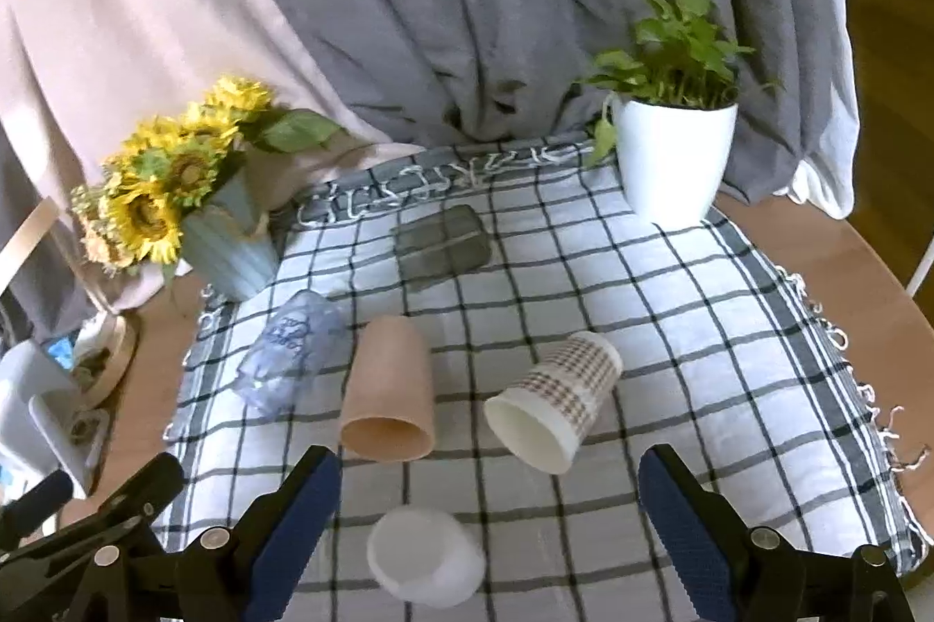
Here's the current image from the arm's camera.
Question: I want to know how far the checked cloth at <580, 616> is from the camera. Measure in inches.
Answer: 9.1 in

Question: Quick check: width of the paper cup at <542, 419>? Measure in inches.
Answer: 2.3 in

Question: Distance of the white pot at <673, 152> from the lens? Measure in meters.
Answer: 0.369 m

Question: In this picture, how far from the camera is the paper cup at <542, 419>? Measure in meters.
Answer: 0.259 m

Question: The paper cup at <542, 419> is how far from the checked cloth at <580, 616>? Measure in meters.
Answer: 0.139 m

